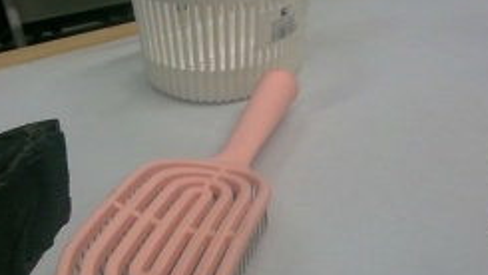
Which is nearer the right edge of the frame, the hairbrush handle or the pink hairbrush?
=> The hairbrush handle.
If a portrait-mode effect kept the foreground crisp and blurred the background, which of the pink hairbrush or the hairbrush handle would end up sharper?
=> The pink hairbrush.
If the camera's far clipping plane were pulled steadily inward, which of the hairbrush handle or the pink hairbrush would get clipped first?
=> The hairbrush handle.
Suppose a light puff of air blows the pink hairbrush slightly toward the camera's right. Do the pink hairbrush and the hairbrush handle end up closer together or further apart?
=> Closer together.
Does a band rising from the image's bottom edge touch the hairbrush handle before it touches the pink hairbrush?
=> No.
